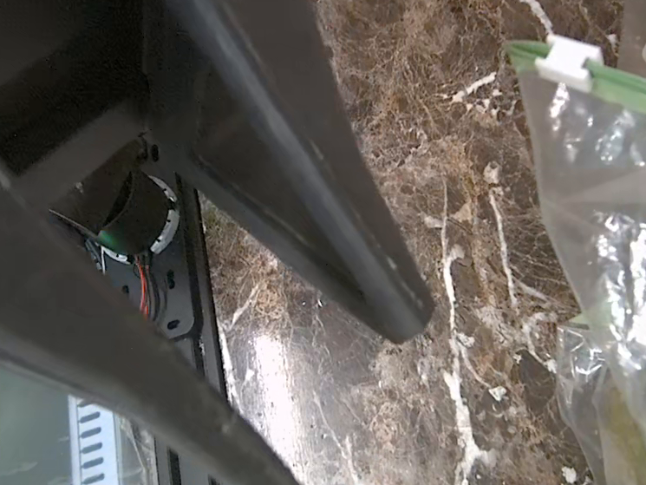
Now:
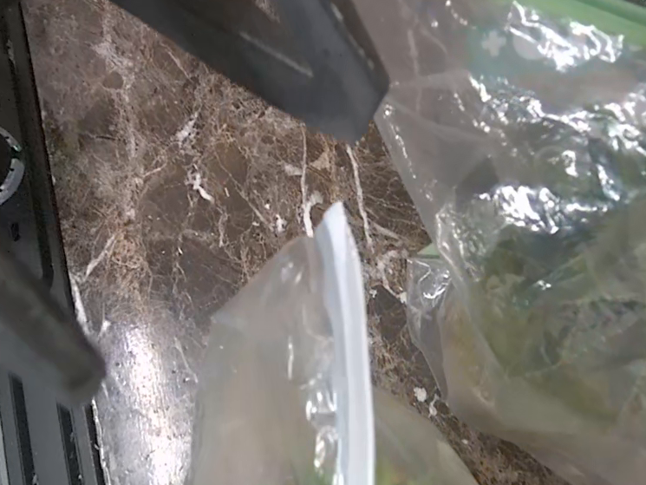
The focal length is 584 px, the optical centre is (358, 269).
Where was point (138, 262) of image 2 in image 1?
[280, 313]
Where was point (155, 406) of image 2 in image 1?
[294, 460]
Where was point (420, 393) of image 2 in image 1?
[569, 474]
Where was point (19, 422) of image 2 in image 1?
[171, 463]
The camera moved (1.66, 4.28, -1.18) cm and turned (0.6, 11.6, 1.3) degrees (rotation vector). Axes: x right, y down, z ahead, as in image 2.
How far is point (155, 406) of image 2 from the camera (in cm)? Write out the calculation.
Same point in image 1: (294, 460)
Lens distortion: small, but non-square pixels can throw off triangulation
Estimated depth ≈ 40.2 cm
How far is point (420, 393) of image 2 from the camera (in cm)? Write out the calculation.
Same point in image 1: (569, 474)
Lens distortion: small, but non-square pixels can throw off triangulation
Estimated depth ≈ 39.6 cm
